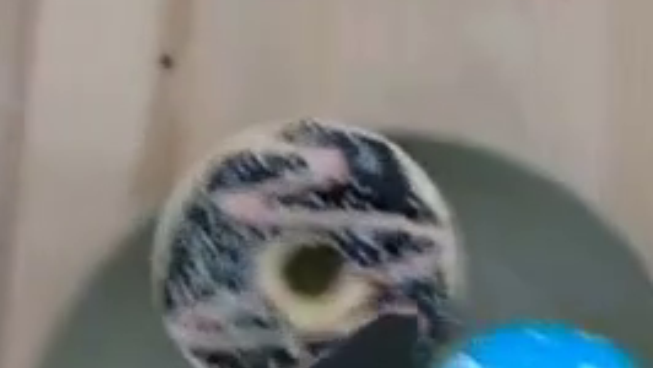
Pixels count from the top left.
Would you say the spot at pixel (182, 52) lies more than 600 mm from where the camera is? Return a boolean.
False

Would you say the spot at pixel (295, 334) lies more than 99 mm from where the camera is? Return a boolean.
True

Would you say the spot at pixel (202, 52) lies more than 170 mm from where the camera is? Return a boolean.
True

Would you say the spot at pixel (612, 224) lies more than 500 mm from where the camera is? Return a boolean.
False

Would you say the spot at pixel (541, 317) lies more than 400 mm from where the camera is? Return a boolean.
False

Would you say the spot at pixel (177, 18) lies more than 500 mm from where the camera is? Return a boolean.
False

